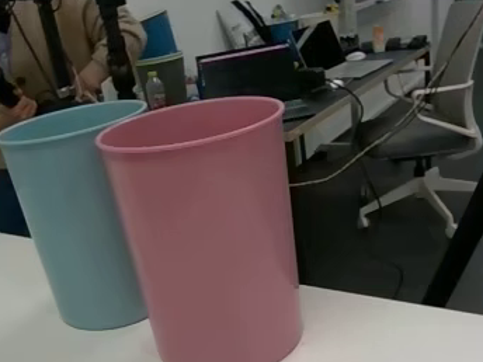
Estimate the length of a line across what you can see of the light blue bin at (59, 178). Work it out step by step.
True span ≈ 24.4 cm
Opposite edges: (70, 108), (70, 324)
Span in the image = 324 - 108 = 216 px
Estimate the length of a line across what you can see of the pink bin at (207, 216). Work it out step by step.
True span ≈ 14.0 cm
Opposite edges: (134, 257), (291, 222)
Span in the image = √((291 - 134)² + (257 - 222)²) = 161 px
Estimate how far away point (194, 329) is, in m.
0.481
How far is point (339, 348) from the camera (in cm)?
50.5
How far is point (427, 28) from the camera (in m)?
4.206
